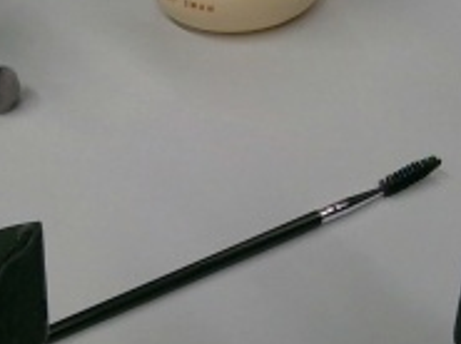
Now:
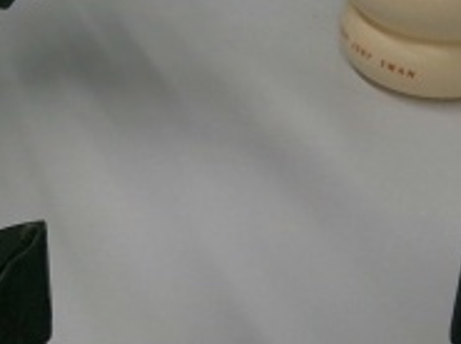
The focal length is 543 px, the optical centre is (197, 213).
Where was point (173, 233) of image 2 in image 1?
[7, 170]
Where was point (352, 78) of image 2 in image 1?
[171, 28]
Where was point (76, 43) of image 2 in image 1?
out of view
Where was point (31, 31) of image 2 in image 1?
out of view
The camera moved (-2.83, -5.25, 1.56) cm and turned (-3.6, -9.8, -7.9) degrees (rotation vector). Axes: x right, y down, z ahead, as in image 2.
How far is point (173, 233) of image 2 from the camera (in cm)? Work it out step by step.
Match in image 1: (7, 170)
Lens distortion: small
With the camera's turn undone = (7, 170) rotated by (3.6, 9.8, 7.9) degrees = (115, 119)
Shift in y = 119 − 233 = -114 px
Pixels from centre = 119 − 213 = -94 px
Depth = (focal length × move down − pixels from centre × move ahead) ÷ shift = (543 × (-5.25) − (-94) × 1.56) ÷ (-114) = (-2850.75 − (-146.64)) ÷ (-114) = -2704.11 ÷ (-114) = 23.7 cm
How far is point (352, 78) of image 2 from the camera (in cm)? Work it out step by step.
Match in image 1: (171, 28)
Lens distortion: small
With the camera's turn undone = (171, 28) rotated by (3.6, 9.8, 7.9) degrees = (294, -9)
Shift in y = -9 − 78 = -87 px
Pixels from centre = -9 − 213 = -222 px
Depth = (focal length × move down − pixels from centre × move ahead) ÷ shift = (543 × (-5.25) − (-222) × 1.56) ÷ (-87) = (-2850.75 − (-346.32)) ÷ (-87) = -2504.43 ÷ (-87) = 28.8 cm
